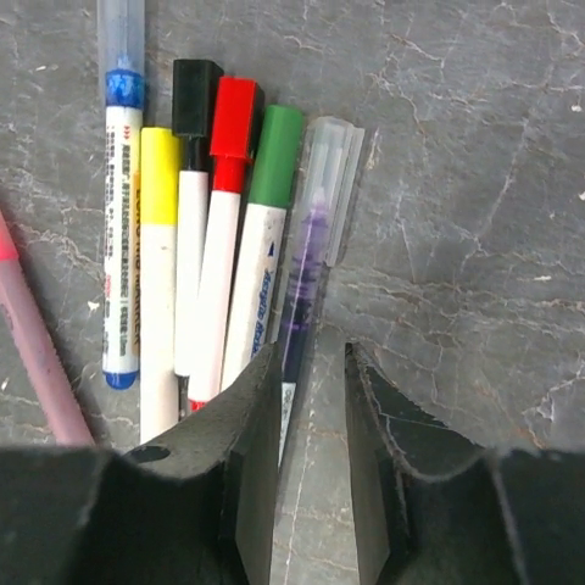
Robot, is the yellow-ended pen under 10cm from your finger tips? Yep
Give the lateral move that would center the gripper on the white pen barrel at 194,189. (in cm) 3.8 left
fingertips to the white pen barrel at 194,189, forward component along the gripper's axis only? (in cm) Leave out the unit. 4.9
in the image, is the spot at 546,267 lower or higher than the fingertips Higher
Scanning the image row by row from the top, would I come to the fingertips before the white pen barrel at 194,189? Nope
